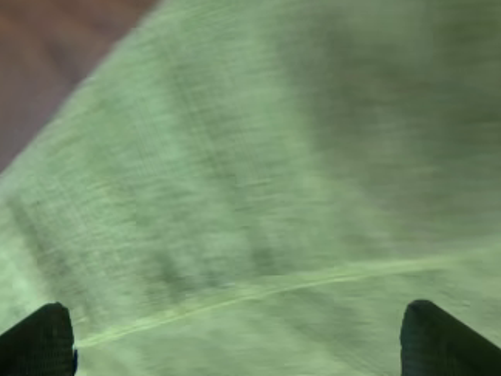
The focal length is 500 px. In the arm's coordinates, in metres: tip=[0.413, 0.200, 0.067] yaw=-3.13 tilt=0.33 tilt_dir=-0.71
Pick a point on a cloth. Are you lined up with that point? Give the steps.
Cloth: at (401, 118)
Where the gripper would land: (287, 216)
Gap right in the picture ≈ 0.033 m
Gap up in the picture ≈ 0.034 m
Picture right, in the arm's axes = (cos(yaw), sin(yaw)) = (cos(-3.13), sin(-3.13)) = (-1.000, -0.012)
Picture up, in the arm's axes = (-sin(yaw), cos(yaw)) = (0.012, -1.000)
Move = gap right · picture right + gap up · picture up = 0.033 · (-1.000, -0.012) + 0.034 · (0.012, -1.000) = (-0.033, -0.034) m
New position = tip + move = (0.413, 0.200) + (-0.033, -0.034) = (0.380, 0.166) m
Distance to move = √((-0.033)² + (-0.034)²) = 0.047 m
Lined up (within 0.02 m)? 0.047 ≥ 0.02, so no
